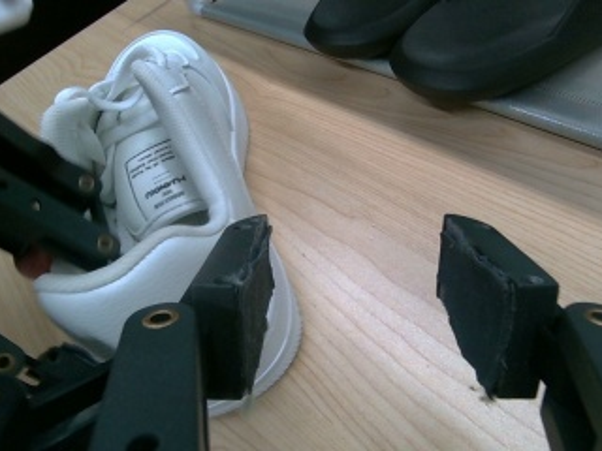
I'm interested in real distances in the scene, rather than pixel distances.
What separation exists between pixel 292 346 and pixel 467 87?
164 millimetres

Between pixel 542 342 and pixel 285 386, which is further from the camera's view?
pixel 285 386

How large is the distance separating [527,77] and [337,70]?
0.14 m

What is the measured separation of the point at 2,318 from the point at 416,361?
252 millimetres

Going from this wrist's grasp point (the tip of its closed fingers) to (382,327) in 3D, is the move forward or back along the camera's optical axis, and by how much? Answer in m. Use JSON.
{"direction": "forward", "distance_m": 0.075}

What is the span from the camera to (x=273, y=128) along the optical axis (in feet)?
0.96

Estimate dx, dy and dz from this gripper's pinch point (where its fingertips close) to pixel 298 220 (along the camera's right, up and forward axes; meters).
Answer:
(-0.016, 0.009, 0.125)

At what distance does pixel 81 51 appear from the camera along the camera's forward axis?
469 millimetres

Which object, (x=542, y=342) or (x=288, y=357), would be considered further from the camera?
(x=288, y=357)

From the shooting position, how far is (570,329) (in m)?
0.06

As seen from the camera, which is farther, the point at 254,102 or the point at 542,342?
the point at 254,102

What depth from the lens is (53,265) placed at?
0.15 m

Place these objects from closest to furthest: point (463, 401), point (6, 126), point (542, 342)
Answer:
1. point (542, 342)
2. point (6, 126)
3. point (463, 401)

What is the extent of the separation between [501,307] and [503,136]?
0.616ft

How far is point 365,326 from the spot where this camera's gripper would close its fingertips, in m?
0.09

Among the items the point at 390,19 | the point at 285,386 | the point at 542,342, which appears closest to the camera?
the point at 542,342

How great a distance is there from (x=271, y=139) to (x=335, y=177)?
0.06 metres

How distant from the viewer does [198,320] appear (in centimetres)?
7.1

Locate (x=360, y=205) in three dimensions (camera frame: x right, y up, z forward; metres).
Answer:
(0.034, 0.011, 0.230)

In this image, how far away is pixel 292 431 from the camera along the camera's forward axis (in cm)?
17.3

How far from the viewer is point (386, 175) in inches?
9.33

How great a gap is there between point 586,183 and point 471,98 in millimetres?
74

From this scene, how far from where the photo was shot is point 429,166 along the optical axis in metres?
0.23

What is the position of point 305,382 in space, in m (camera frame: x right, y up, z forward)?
(0.002, -0.070, 0.183)

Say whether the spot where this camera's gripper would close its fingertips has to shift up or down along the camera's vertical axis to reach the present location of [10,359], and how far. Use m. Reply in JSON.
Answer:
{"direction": "down", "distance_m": 0.025}

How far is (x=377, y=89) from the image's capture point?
0.932ft

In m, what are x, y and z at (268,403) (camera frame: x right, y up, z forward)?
(-0.014, -0.079, 0.183)
